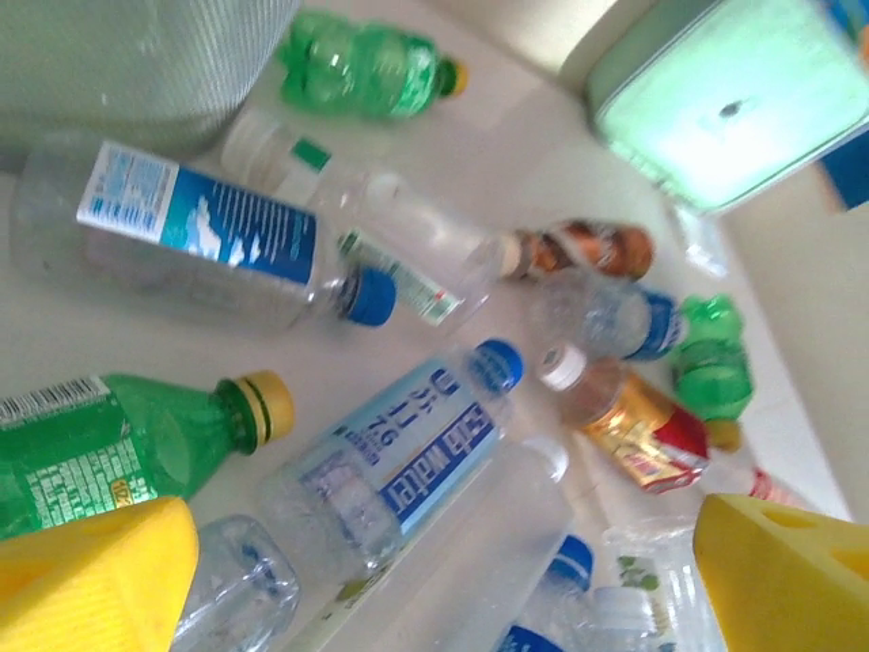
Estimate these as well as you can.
Query: A horizontal line sweeps down the photo from the top edge. Which of the green bottle seen at <375, 71> or the blue-labelled bottle seen at <345, 503> does it touch first?
Result: the green bottle
Query: If a fog effect that thickens with distance were added to this image, which of the blue-labelled bottle seen at <345, 503> or the green bottle seen at <375, 71> would look more washed out?
Result: the green bottle
